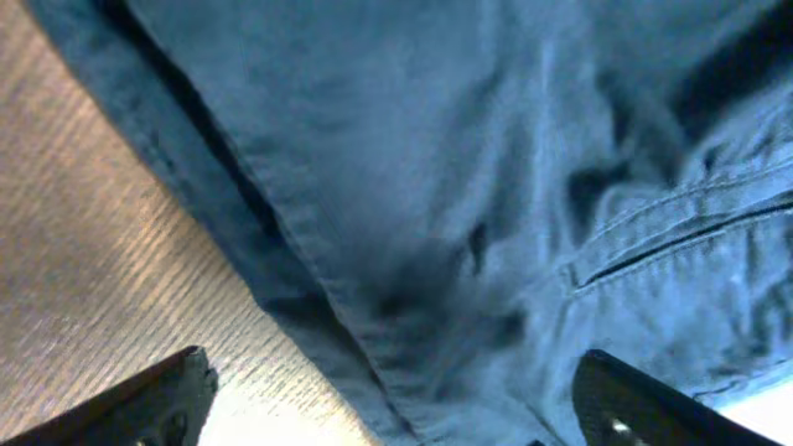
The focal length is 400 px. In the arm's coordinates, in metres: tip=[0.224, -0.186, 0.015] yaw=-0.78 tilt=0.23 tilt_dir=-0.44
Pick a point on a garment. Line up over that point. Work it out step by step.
Garment: pixel (480, 175)
Going straight down, the gripper lands at: (372, 306)
Offset right in the picture ≈ 0.031 m
Offset up in the picture ≈ 0.039 m
Picture right, in the arm's axes = (cos(yaw), sin(yaw)) = (cos(-0.78), sin(-0.78)) = (0.711, -0.703)
Picture up, in the arm's axes = (-sin(yaw), cos(yaw)) = (0.703, 0.711)
Move = offset right × picture right + offset up × picture up = 0.031 × (0.711, -0.703) + 0.039 × (0.703, 0.711) = (0.049, 0.006) m
Goal = tip + move = (0.224, -0.186) + (0.049, 0.006) = (0.273, -0.180) m
Length of the move = √(0.049² + 0.006²) = 0.049 m
Lined up before the move (within 0.02 m)? 0.049 ≥ 0.02, so no
